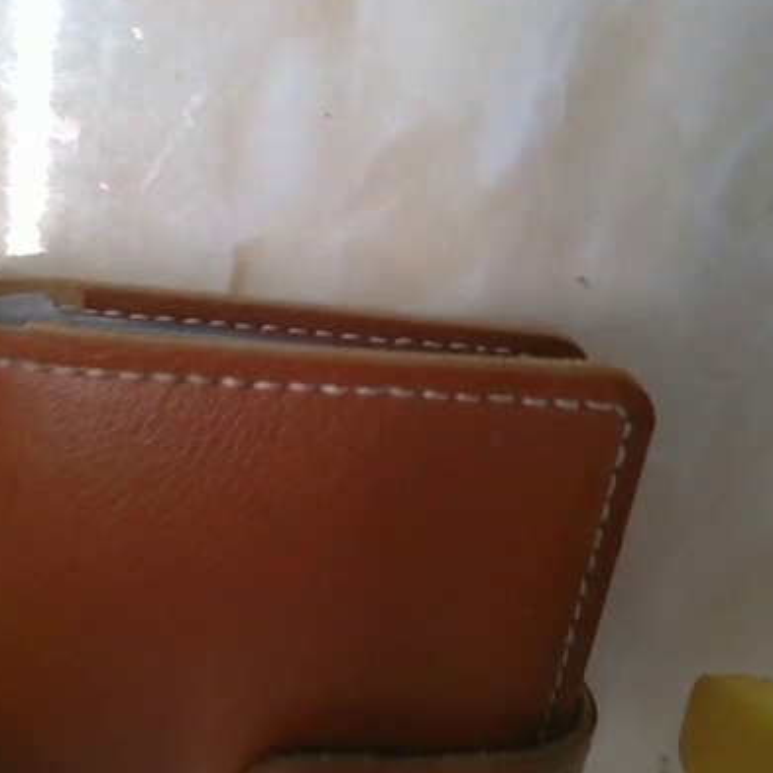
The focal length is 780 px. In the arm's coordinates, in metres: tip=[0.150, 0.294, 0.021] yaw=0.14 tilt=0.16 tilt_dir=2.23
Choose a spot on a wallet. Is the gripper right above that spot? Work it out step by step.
Wallet: at (272, 561)
Where the gripper would land: (306, 715)
Error right in the image: about -0.002 m
Error up in the image: about 0.028 m
Image right, in the arm's axes = (cos(yaw), sin(yaw)) = (cos(0.14), sin(0.14)) = (0.990, 0.140)
Image up, in the arm's axes = (-sin(yaw), cos(yaw)) = (-0.140, 0.990)
Move = error right * image right + error up * image up = -0.002 * (0.990, 0.140) + 0.028 * (-0.140, 0.990) = (-0.006, 0.027) m
Target = tip + move = (0.150, 0.294) + (-0.006, 0.027) = (0.144, 0.321) m
Distance to move = sqrt((-0.006)^2 + 0.027^2) = 0.028 m
Lined up (within 0.02 m)? 0.028 >= 0.02, so no
